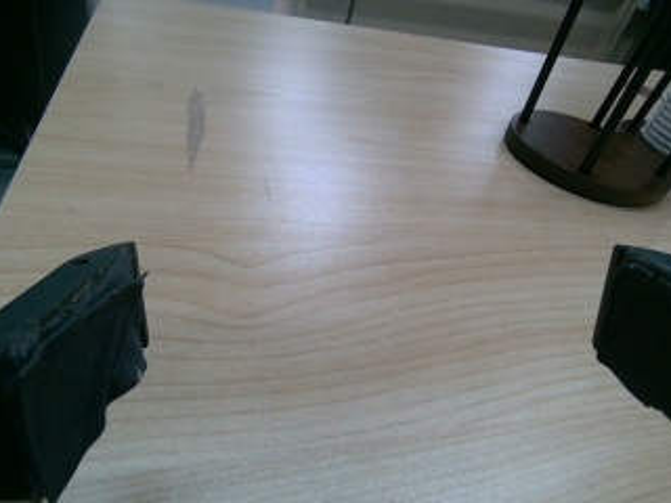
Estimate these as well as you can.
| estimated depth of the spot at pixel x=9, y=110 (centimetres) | 112.8 |
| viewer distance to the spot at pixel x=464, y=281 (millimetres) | 195 |
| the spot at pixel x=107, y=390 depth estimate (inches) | 2.9 |
